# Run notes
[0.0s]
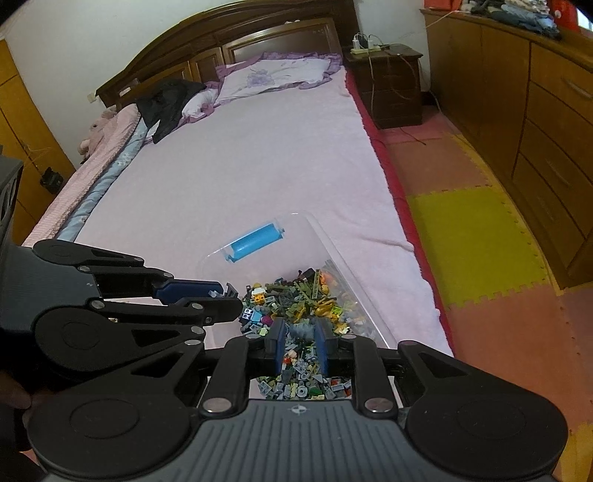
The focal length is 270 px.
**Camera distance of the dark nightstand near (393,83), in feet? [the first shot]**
~4.4 ft

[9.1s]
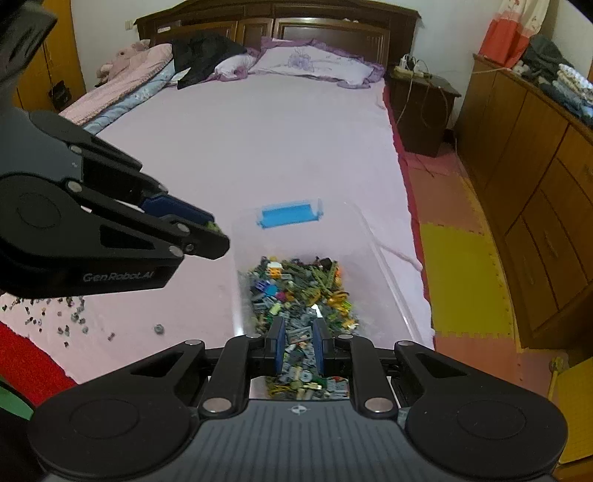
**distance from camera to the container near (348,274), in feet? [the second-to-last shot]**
~1.5 ft

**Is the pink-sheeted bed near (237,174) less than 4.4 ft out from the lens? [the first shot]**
yep

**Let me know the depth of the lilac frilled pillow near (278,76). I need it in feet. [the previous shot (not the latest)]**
~4.5 ft

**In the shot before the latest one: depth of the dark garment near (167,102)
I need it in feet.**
~4.6 ft

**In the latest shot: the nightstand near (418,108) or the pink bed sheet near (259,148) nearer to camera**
the pink bed sheet

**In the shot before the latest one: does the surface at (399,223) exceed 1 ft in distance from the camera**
yep

